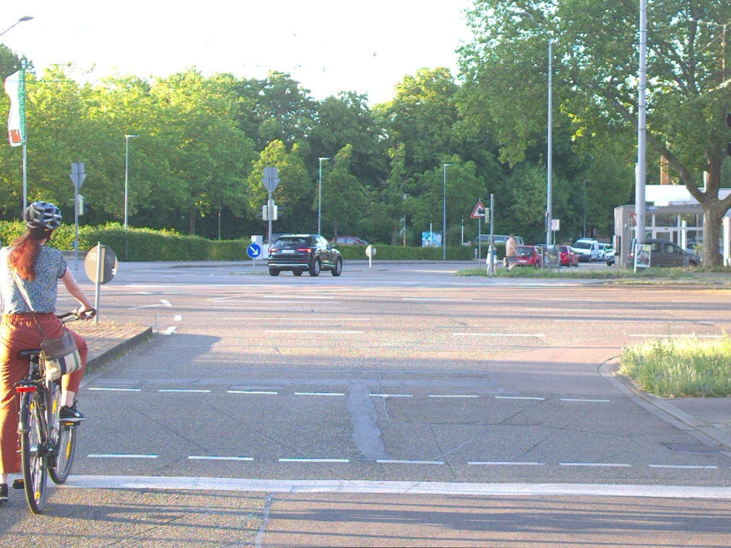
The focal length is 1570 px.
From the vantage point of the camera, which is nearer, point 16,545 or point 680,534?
point 16,545

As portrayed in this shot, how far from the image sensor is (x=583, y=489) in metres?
10.3

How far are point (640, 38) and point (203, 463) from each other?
56.3 metres

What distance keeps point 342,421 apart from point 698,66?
5416 cm

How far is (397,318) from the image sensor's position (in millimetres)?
28606

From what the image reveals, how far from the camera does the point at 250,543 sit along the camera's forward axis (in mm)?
8279

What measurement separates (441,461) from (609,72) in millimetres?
52921

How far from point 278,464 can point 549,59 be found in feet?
186

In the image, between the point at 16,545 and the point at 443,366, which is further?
the point at 443,366

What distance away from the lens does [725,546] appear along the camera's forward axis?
27.7 feet

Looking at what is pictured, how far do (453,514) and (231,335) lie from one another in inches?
596

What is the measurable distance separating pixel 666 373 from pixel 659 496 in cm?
715

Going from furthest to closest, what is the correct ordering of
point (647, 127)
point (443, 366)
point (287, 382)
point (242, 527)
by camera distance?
1. point (647, 127)
2. point (443, 366)
3. point (287, 382)
4. point (242, 527)

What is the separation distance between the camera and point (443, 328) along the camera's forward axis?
26.6 m

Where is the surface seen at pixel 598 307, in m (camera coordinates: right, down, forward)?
(4.80, 0.69, 32.23)

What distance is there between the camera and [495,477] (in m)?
10.8

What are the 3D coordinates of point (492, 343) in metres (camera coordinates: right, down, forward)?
(1.94, 1.06, 23.90)

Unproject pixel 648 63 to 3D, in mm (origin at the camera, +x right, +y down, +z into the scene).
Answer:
(12333, -9112, 67939)

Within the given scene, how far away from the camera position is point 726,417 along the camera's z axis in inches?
584

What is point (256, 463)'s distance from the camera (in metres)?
11.4

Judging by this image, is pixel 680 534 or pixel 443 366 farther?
pixel 443 366

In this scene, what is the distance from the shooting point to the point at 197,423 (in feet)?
44.4

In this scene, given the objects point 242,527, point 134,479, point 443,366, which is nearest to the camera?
point 242,527
